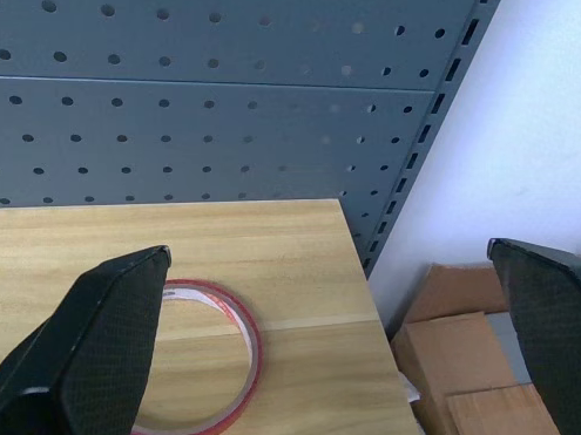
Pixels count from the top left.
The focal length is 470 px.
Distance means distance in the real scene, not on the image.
Can you measure point <400, 63> to point <21, 89>? A rough figure will do. -> Approx. 199 mm.
Can you measure point <328, 80> to point <248, 398>? A rough figure will do. -> Approx. 175 mm.
Can you measure point <65, 80> to point <512, 285>? A rough figure will do. -> Approx. 222 mm.
